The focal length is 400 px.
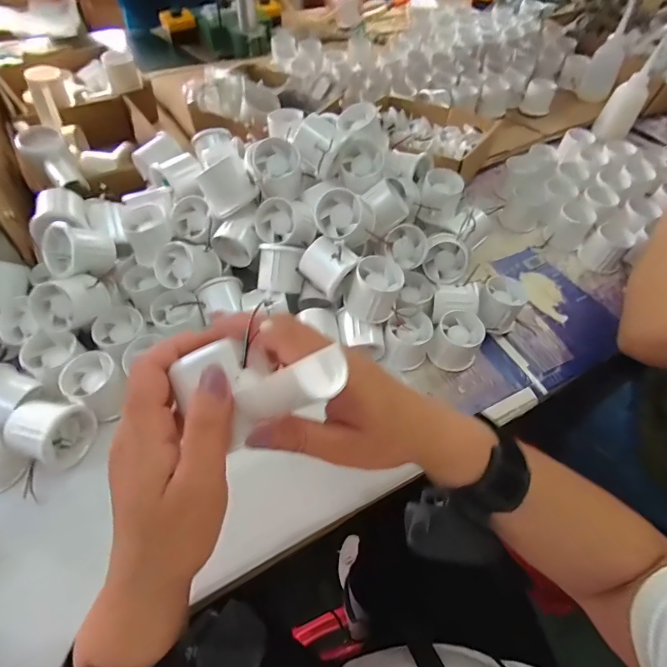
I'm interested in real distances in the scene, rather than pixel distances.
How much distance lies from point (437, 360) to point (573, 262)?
0.983 feet

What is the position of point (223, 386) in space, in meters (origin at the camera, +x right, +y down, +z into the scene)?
(-0.056, 0.027, 0.204)

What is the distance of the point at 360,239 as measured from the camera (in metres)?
0.434

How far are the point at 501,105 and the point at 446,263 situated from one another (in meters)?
0.549

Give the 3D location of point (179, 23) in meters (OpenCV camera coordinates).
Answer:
(-0.371, -0.748, 0.957)

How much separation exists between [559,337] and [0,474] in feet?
2.048

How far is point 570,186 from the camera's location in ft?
2.021

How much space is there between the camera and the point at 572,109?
0.847 m

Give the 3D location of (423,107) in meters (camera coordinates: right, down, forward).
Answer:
(0.160, -0.403, 0.708)

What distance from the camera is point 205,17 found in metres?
0.964

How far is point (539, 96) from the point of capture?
0.802 m

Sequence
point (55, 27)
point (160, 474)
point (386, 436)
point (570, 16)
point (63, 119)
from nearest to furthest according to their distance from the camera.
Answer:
point (160, 474)
point (386, 436)
point (63, 119)
point (570, 16)
point (55, 27)

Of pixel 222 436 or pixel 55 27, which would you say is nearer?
pixel 222 436

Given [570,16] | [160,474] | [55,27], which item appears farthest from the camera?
[55,27]

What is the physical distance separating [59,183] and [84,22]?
6.458 ft

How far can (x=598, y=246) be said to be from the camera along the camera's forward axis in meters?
0.565

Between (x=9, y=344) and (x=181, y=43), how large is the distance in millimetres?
916

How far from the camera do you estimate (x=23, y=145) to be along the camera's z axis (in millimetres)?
515

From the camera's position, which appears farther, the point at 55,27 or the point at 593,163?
the point at 55,27

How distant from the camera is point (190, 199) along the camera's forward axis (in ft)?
1.543

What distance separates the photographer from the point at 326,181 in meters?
0.457

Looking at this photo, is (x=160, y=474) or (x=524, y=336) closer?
(x=160, y=474)

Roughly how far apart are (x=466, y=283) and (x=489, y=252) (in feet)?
0.535
